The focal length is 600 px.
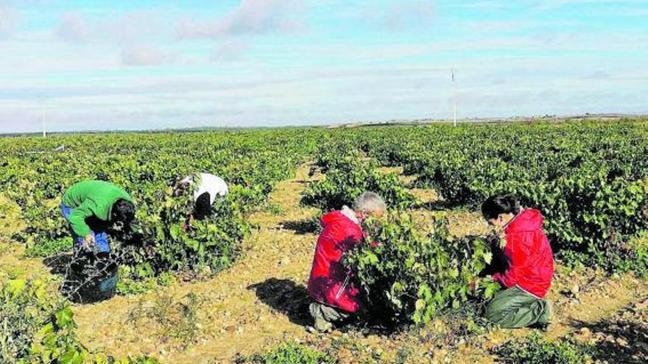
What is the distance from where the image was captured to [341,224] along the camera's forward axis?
598 centimetres

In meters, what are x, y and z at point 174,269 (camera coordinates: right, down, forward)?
(-2.05, 1.20, 8.29)

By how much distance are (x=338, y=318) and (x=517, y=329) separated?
183 cm

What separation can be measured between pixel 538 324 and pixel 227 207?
14.3ft

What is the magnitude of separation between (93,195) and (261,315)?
247cm

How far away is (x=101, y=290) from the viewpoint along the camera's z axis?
7344 millimetres

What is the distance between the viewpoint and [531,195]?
370 inches

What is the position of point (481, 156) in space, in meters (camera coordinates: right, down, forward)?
(4.96, -0.81, 18.95)

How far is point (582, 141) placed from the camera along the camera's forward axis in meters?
28.1

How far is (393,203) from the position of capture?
11.7 metres

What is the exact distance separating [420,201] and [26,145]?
44.1m

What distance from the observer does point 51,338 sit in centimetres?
332

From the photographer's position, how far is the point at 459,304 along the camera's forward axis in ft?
18.8

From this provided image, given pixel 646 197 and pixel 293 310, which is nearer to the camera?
pixel 293 310

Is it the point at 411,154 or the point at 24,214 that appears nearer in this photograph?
the point at 24,214

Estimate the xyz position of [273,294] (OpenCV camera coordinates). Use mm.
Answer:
(-634, 1416, 7578)

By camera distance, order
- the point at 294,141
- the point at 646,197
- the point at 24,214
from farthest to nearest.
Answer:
the point at 294,141
the point at 24,214
the point at 646,197

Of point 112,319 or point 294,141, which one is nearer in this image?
point 112,319

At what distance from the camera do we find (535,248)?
5926 mm

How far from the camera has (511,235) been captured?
5871 mm

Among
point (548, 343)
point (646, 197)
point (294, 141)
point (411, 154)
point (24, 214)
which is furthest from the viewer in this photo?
point (294, 141)

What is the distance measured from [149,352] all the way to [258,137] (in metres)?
44.6

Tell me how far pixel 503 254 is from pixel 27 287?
4297 millimetres
